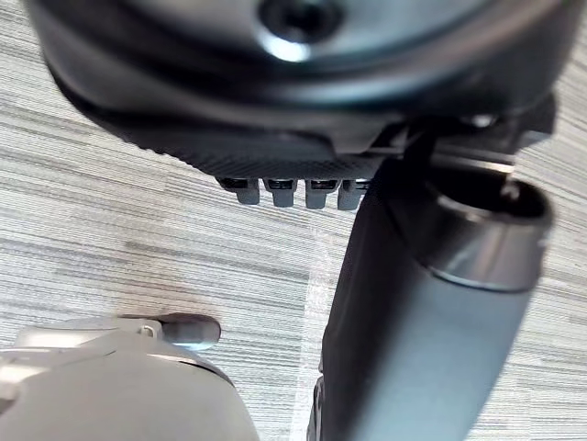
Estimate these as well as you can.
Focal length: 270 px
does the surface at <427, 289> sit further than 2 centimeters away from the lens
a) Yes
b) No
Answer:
a) Yes
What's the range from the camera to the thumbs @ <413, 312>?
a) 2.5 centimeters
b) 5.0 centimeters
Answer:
b) 5.0 centimeters
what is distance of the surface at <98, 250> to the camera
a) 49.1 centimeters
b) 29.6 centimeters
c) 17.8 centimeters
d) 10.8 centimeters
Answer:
a) 49.1 centimeters
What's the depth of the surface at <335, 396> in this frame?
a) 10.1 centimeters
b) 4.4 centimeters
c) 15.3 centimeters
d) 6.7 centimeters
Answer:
d) 6.7 centimeters
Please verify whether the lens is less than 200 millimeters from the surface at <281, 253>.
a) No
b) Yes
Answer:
a) No
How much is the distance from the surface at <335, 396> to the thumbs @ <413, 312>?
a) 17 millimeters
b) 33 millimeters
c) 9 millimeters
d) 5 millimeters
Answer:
b) 33 millimeters
